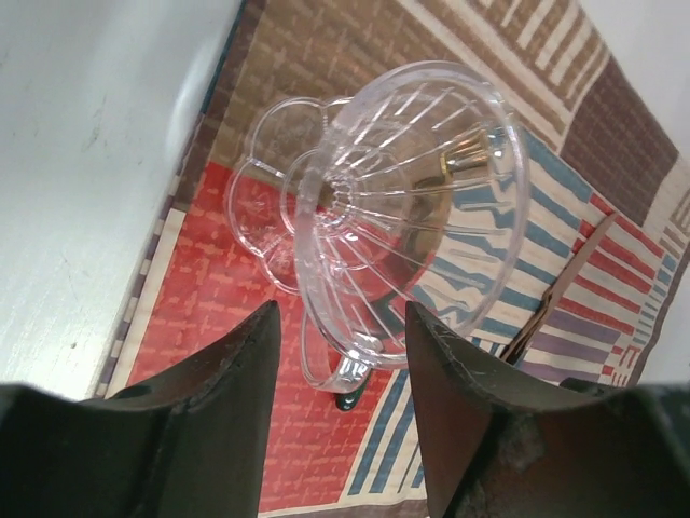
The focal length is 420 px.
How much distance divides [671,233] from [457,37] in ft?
1.308

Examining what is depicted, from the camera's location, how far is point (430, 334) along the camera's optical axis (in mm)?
109

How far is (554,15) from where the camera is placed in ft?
0.872

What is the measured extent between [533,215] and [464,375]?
0.265 metres

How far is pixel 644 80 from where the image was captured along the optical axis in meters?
0.349

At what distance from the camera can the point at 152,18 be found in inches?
6.06

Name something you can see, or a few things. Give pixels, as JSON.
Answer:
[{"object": "glass", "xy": [410, 216]}]

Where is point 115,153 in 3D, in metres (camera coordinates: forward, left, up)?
(0.159, 0.089, 0.040)

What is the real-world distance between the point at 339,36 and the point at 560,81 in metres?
0.183

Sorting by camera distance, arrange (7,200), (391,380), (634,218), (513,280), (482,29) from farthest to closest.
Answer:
(634,218)
(513,280)
(391,380)
(482,29)
(7,200)

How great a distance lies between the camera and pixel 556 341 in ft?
1.269

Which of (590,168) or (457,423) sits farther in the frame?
(590,168)

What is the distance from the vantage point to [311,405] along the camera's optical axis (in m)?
0.244

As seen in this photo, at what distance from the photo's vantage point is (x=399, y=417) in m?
0.290

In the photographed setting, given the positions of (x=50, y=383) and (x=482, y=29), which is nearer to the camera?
(x=50, y=383)

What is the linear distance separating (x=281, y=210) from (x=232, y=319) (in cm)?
5.8

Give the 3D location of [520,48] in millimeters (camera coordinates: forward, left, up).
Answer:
(262, -108, 133)

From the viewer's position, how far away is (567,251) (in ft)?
1.167
